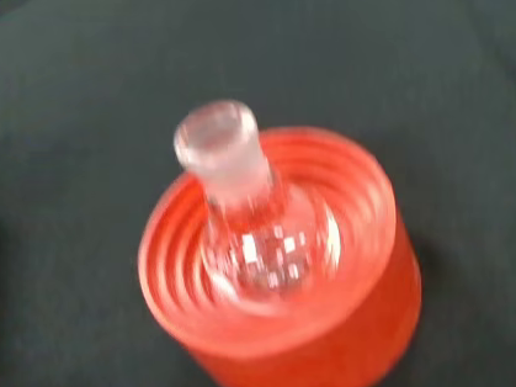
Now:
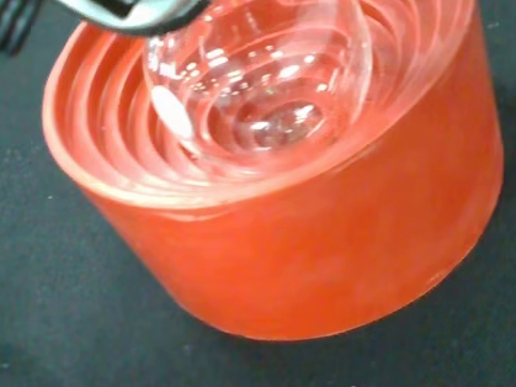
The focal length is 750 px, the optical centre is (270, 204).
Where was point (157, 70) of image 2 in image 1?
[213, 259]
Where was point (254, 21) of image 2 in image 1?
[269, 226]
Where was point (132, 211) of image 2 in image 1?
[210, 351]
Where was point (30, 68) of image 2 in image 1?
[83, 204]
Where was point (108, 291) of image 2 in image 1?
[174, 380]
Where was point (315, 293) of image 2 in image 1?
out of view
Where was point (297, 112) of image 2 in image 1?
[296, 274]
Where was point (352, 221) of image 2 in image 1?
[336, 350]
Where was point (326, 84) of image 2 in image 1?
[313, 258]
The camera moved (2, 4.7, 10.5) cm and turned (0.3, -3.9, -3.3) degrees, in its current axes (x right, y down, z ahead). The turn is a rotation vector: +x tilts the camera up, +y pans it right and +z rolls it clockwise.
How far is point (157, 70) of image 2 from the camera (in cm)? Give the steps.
In image 1: (213, 259)
Lens distortion: small
Without the rotation = (213, 259) rotated by (-0.3, 3.9, 3.3) degrees = (261, 261)
Shift in y = 261 − 70 = 191 px
Pixels from centre = 261 − 204 = 57 px
Depth = (focal length × move down − pixels from centre × move ahead) / shift = (750 × 4.7 − 57 × 10.5) / 191 = (3525 − 598.5) / 191 = 2926.5 / 191 = 15.3 cm
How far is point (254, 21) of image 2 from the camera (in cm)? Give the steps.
In image 1: (269, 226)
Lens distortion: small
Without the rotation = (269, 226) rotated by (-0.3, 3.9, 3.3) degrees = (319, 231)
Shift in y = 231 − 21 = 210 px
Pixels from centre = 231 − 204 = 27 px
Depth = (focal length × move down − pixels from centre × move ahead) / shift = (750 × 4.7 − 27 × 10.5) / 210 = (3525 − 283.5) / 210 = 3241.5 / 210 = 15.4 cm
